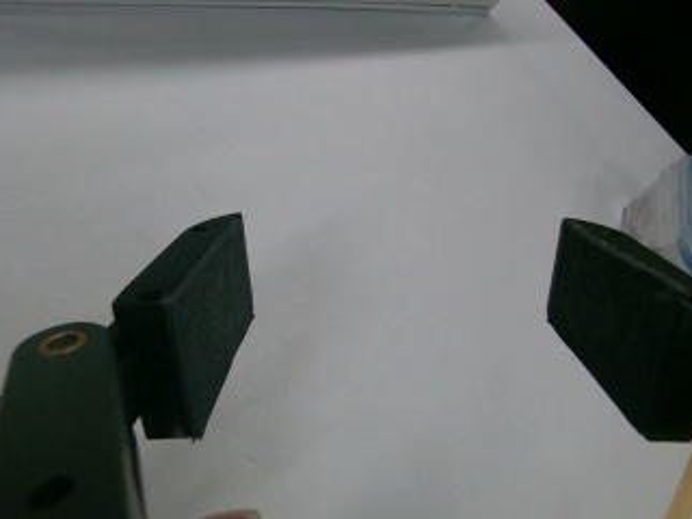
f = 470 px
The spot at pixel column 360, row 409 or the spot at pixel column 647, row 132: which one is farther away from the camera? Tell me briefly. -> Probably the spot at pixel column 647, row 132.
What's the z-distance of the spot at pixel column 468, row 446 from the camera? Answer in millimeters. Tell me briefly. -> It's about 173 mm away.
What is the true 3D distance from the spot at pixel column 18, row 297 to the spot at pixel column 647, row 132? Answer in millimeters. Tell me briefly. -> It's about 498 mm.
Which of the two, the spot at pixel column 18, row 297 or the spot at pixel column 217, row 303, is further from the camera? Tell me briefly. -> the spot at pixel column 18, row 297
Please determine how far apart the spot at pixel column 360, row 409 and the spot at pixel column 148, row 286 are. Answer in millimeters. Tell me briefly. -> Somewhere around 104 mm.
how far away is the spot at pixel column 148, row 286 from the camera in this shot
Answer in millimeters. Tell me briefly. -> It's roughly 78 mm from the lens.
